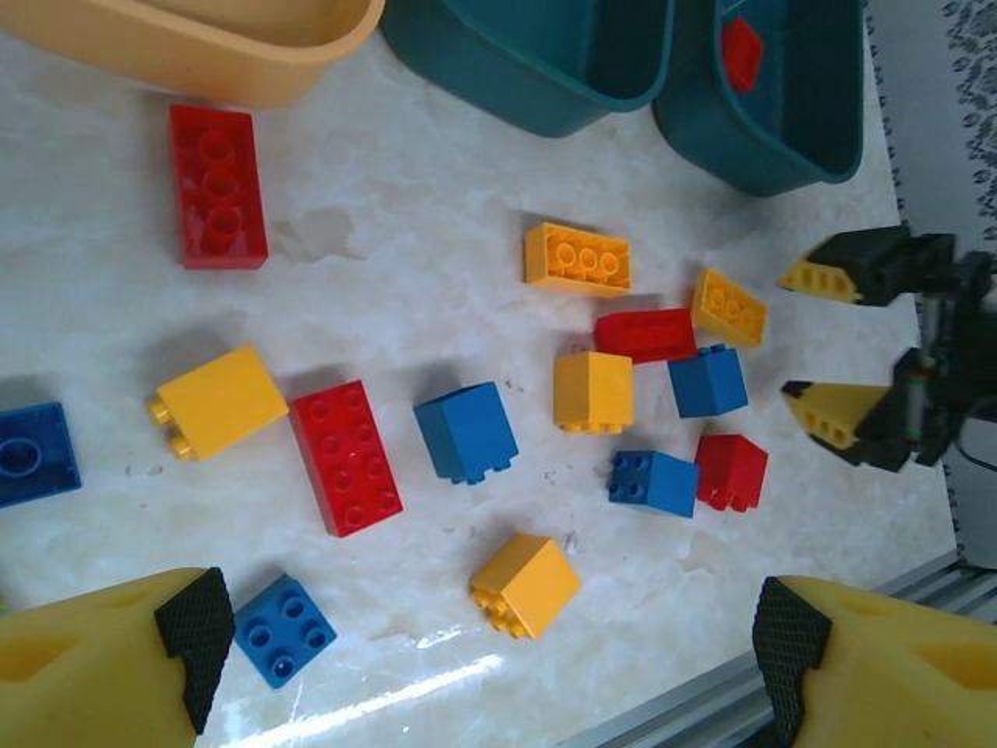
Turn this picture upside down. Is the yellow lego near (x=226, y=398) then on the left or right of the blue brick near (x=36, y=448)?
left
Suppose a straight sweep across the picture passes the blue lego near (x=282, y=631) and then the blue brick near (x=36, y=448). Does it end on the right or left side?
left
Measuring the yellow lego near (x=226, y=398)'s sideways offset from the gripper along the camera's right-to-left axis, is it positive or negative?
positive
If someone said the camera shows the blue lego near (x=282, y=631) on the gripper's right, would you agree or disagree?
disagree
